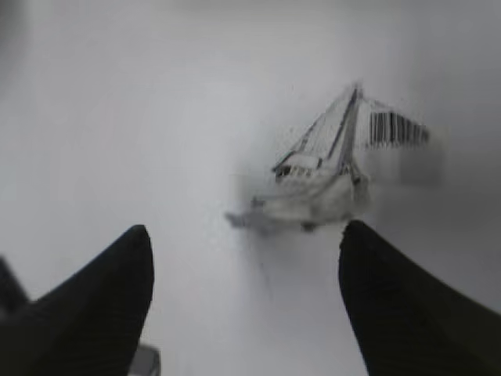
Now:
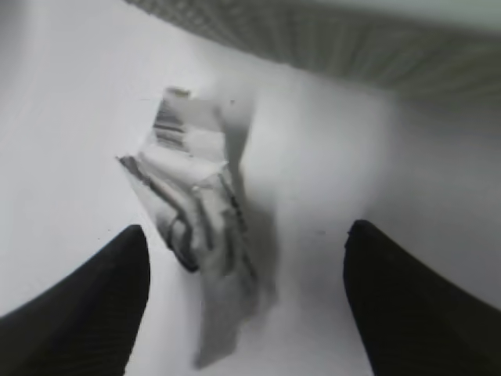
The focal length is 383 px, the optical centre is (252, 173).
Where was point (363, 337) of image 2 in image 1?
on the gripper
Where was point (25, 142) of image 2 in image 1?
[41, 84]
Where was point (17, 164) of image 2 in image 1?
[40, 104]
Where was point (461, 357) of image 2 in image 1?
on the gripper
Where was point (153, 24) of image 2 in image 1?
out of view
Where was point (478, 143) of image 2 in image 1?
out of view
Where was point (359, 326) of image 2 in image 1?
on the gripper
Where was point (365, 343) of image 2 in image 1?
on the gripper
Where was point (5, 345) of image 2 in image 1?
on the gripper
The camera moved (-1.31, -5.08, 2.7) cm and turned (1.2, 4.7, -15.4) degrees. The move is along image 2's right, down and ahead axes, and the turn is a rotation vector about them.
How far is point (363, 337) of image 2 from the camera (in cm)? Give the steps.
In image 1: it moves with the camera, so can't triangulate
Depth ≈ 10.8 cm
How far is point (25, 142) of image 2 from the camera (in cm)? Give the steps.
In image 1: (41, 84)
Lens distortion: small
Without the rotation = (41, 84) rotated by (-1.2, -4.7, 15.4) degrees = (32, 29)
Disparity in y = 29 − 142 = -113 px
Pixels from centre = 29 − 173 = -144 px
Depth = (focal length × move down − pixels from centre × move ahead) ÷ disparity = (383 × (-5.08) − (-144) × 2.7) ÷ (-113) = (-1945.64 − (-388.8)) ÷ (-113) = -1556.84 ÷ (-113) = 13.8 cm
